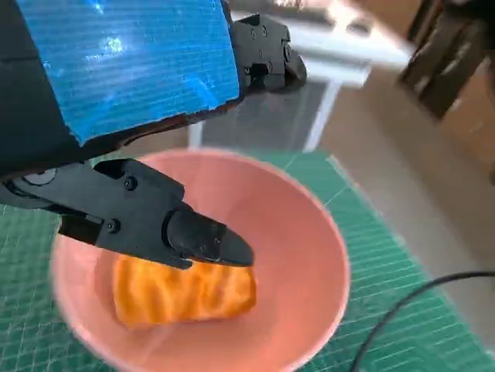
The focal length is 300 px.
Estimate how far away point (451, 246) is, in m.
1.54
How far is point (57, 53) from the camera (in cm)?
5.1
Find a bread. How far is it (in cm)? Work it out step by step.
Location: (183, 291)
Opposite edges: (112, 290), (255, 302)
Size in the image = √((255 - 112)² + (302 - 290)²) = 144 px
True size ≈ 10.1 cm
Distance from the camera = focal length × true size / size in the image = 300 × 10.1 / 144 = 21.0 cm
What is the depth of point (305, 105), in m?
1.22
